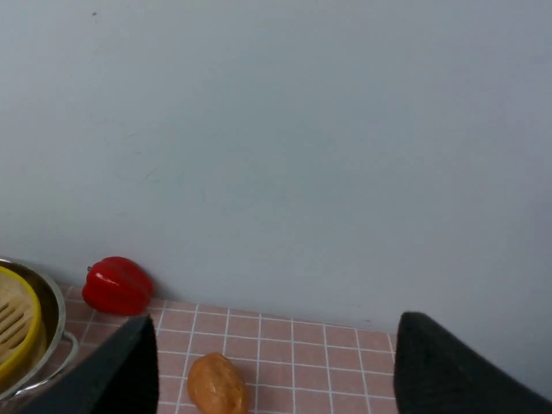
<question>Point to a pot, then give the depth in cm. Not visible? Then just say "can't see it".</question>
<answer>x=53, y=313, 66 cm</answer>
